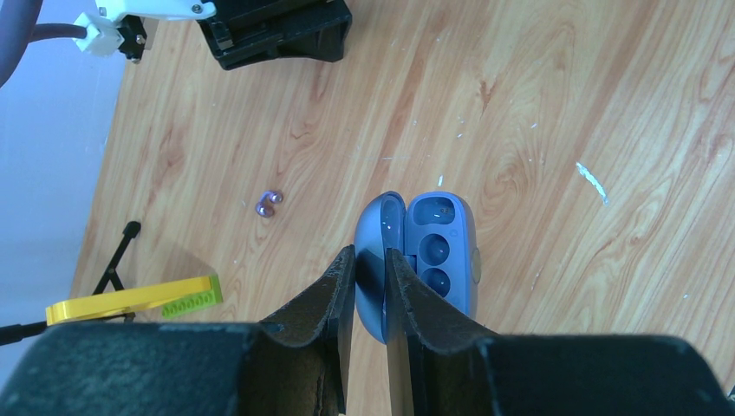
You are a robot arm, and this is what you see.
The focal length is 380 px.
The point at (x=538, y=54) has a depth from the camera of two hundred sixty-eight millimetres.
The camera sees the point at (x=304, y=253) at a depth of three hundred sixty-three millimetres.
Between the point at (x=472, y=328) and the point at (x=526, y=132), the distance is two hundred twenty-nine millimetres.
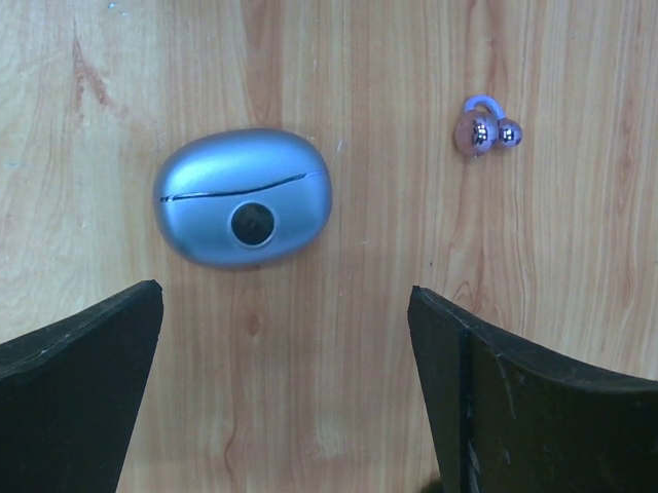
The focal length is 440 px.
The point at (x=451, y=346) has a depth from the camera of one hundred eight millimetres.
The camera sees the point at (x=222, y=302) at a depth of one hundred seventy-eight millimetres.
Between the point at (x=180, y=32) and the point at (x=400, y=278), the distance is one hundred thirty-three millimetres.
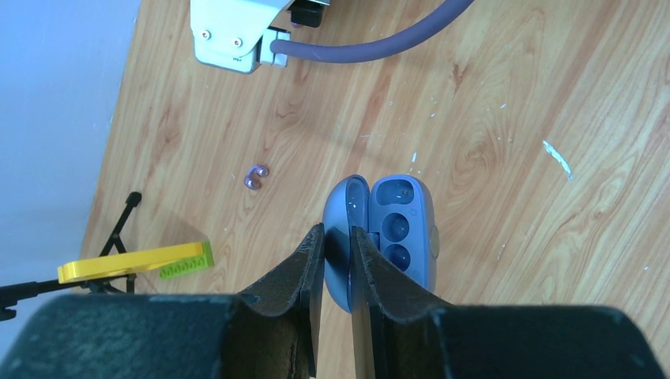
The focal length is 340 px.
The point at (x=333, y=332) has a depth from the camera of three hundred thirty-two millimetres.
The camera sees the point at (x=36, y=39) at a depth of four hundred forty millimetres.
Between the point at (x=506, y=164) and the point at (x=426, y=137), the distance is sixty-seven millimetres.
